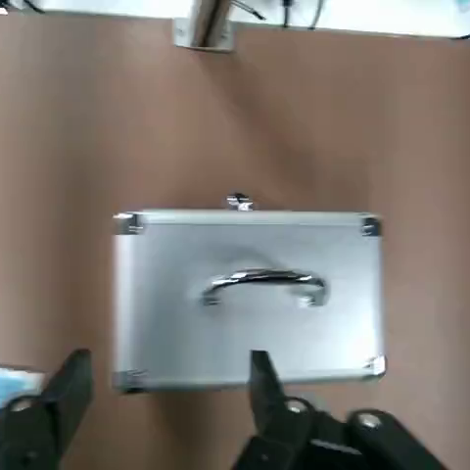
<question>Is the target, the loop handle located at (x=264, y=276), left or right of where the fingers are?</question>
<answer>right</answer>
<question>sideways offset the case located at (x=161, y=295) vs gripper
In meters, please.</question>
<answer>left 0.021</answer>
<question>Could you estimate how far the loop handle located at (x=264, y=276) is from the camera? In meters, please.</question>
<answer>0.328</answer>
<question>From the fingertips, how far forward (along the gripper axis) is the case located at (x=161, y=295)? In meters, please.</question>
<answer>0.166</answer>
